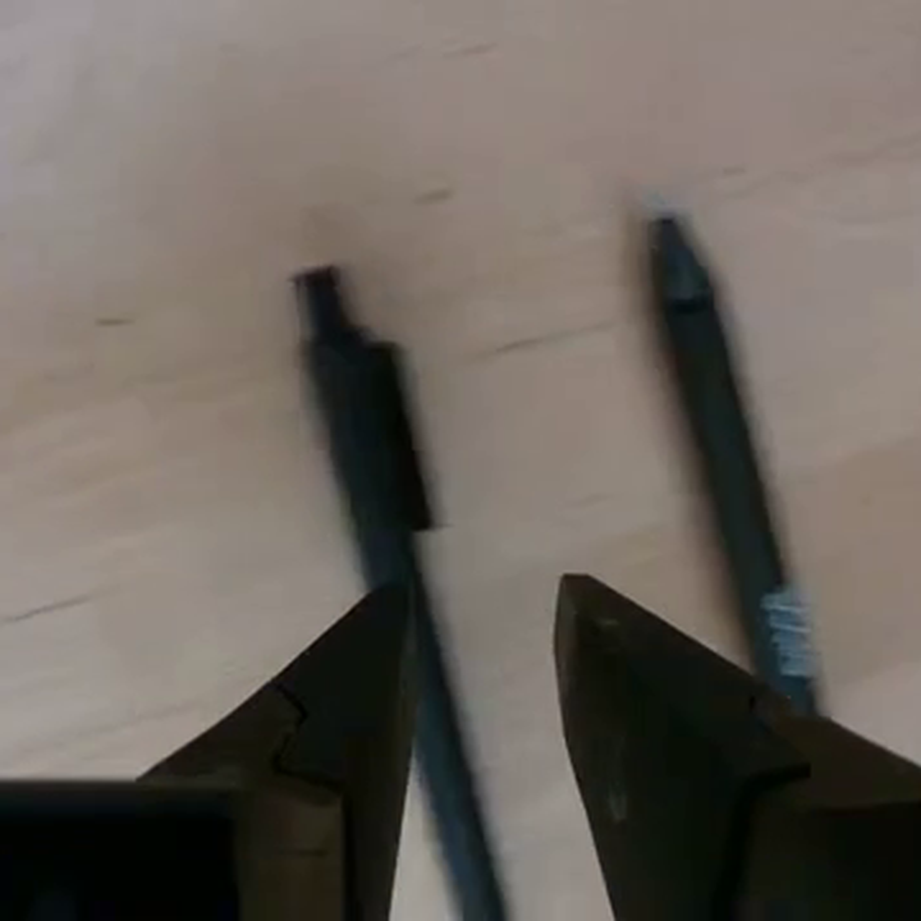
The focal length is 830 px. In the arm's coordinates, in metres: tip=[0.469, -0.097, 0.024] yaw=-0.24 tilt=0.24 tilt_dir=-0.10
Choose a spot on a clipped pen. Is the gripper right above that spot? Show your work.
Clipped pen: at (379, 474)
Going straight down, the gripper lands at: (421, 550)
Error right in the picture ≈ -0.007 m
Error up in the picture ≈ 0.014 m
Picture right, in the arm's axes = (cos(yaw), sin(yaw)) = (cos(-0.24), sin(-0.24)) = (0.971, -0.238)
Picture up, in the arm's axes = (-sin(yaw), cos(yaw)) = (0.238, 0.971)
Move = error right × picture right + error up × picture up = -0.007 × (0.971, -0.238) + 0.014 × (0.238, 0.971) = (-0.003, 0.015) m
New position = tip + move = (0.469, -0.097) + (-0.003, 0.015) = (0.466, -0.082) m
Length of the move = √((-0.003)² + 0.015²) = 0.015 m
Lined up (within 0.02 m)? 0.015 < 0.02, so yes
